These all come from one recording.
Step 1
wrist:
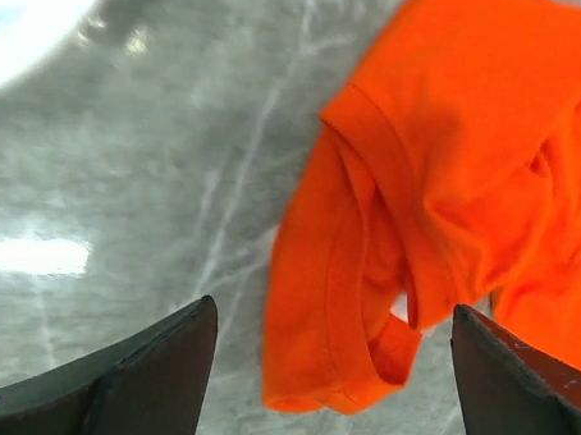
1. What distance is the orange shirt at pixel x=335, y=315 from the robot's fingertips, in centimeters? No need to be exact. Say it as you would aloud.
Ten centimetres.
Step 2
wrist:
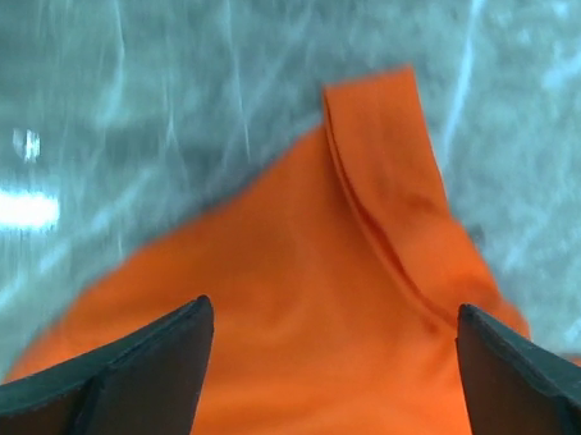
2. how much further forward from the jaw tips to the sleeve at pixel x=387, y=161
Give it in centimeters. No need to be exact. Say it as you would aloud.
Seven centimetres.
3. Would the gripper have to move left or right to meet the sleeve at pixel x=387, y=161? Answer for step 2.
Right.
